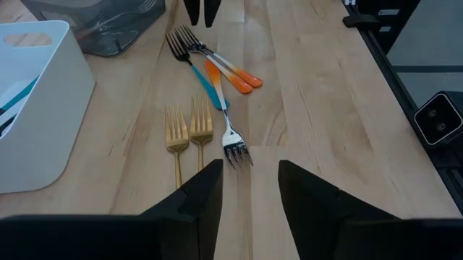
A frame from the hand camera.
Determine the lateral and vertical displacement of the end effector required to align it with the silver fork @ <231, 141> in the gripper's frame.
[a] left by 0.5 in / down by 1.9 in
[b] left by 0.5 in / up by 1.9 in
[a] left by 0.5 in / down by 1.9 in
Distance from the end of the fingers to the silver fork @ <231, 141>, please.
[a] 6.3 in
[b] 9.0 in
[a] 6.3 in
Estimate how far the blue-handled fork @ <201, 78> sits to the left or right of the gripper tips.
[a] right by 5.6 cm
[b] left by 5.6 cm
[b] left by 5.6 cm
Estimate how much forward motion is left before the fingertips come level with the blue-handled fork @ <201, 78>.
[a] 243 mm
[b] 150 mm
[a] 243 mm
